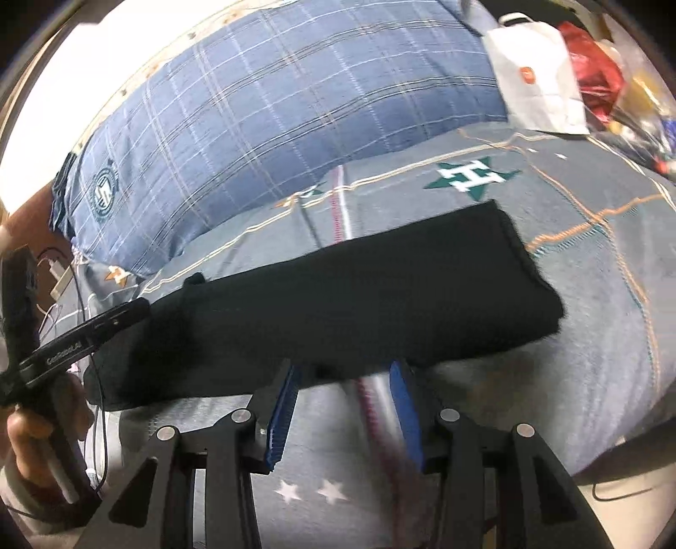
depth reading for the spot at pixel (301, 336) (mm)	171
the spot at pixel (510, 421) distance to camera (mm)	106
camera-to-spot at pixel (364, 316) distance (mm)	159
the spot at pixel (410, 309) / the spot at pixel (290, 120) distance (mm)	430
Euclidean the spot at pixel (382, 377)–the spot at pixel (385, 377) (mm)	2
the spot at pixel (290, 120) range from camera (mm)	389
